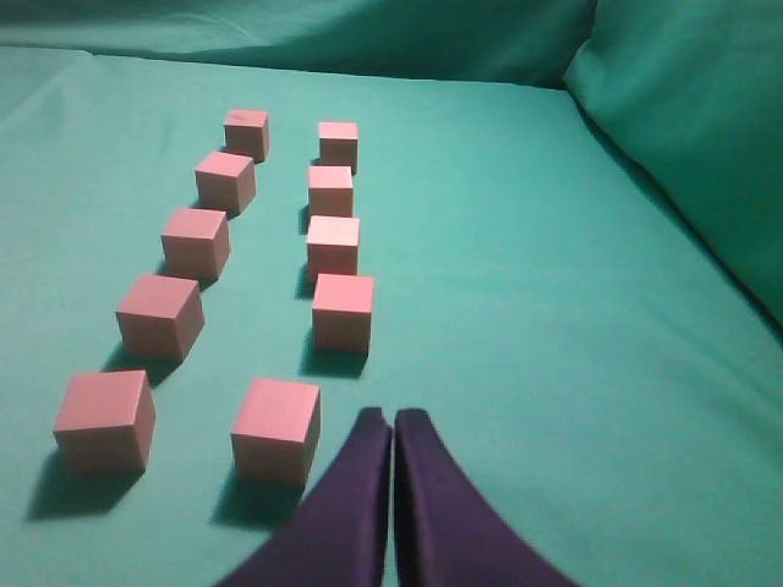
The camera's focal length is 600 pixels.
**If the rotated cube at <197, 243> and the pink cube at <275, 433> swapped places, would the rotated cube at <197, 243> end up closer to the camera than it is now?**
yes

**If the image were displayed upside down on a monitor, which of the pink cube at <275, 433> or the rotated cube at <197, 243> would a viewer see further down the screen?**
the rotated cube

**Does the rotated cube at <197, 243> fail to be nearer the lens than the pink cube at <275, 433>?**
yes

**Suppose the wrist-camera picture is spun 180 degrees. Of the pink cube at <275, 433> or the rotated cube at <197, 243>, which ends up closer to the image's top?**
the pink cube

